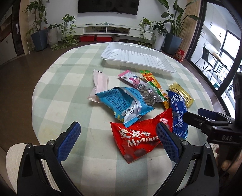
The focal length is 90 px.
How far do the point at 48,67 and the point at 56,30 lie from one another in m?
1.126

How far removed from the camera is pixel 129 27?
164.4 centimetres

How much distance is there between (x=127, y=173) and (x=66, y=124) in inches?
6.09

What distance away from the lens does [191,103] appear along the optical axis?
0.862 ft

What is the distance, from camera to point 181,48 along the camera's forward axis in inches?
74.57

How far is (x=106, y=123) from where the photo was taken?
184 millimetres

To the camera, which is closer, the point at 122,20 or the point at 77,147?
the point at 77,147

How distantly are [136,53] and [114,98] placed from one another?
0.352 m

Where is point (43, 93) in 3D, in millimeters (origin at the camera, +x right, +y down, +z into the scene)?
(-215, -10, 191)

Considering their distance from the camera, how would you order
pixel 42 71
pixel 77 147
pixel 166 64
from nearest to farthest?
1. pixel 77 147
2. pixel 166 64
3. pixel 42 71

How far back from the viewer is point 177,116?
7.58 inches

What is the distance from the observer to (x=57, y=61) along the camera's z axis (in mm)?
304

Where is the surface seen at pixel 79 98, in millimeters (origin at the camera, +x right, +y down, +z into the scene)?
(-102, 2, 211)

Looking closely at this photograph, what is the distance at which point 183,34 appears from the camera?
1.636 m

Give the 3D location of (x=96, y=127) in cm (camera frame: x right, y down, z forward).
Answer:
(-4.8, 5.9, 17.4)

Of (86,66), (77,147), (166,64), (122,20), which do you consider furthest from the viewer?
(122,20)

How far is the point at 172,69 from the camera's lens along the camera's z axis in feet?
1.109

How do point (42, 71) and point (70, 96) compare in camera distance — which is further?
point (42, 71)

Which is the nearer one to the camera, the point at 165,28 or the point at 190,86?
the point at 190,86

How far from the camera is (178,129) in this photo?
177mm

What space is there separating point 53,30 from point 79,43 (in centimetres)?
81.6

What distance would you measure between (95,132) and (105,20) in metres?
2.388

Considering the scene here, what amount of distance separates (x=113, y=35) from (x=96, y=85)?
2176 mm
